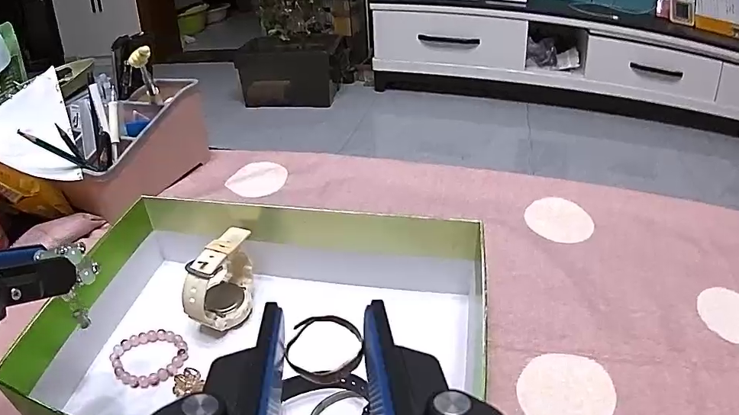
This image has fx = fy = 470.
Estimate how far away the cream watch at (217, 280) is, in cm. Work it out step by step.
Physical size: about 6.8 cm
Opposite edges: (217, 238), (217, 330)
Size in pixels = 330 - 238 = 92 px
Distance = focal length * physical size / size in pixels = 470 * 6.8 / 92 = 34.7 cm
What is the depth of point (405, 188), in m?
0.486
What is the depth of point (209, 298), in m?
0.348
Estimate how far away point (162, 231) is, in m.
0.391
